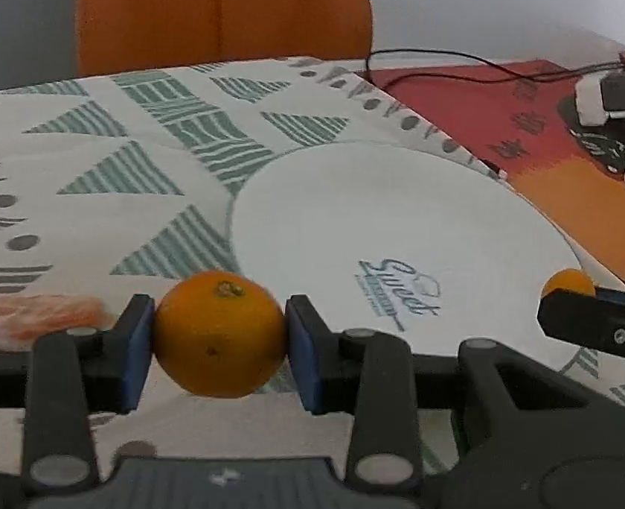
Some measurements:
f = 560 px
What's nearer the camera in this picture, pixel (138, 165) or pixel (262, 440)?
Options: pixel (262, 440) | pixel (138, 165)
pixel (262, 440)
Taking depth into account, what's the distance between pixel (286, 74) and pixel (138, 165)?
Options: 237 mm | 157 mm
237 mm
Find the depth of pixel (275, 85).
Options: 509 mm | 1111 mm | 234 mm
509 mm
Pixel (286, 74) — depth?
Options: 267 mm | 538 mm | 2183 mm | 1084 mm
538 mm
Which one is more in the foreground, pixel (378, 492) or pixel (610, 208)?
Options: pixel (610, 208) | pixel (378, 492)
pixel (378, 492)
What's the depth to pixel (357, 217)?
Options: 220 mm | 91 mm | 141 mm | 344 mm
344 mm
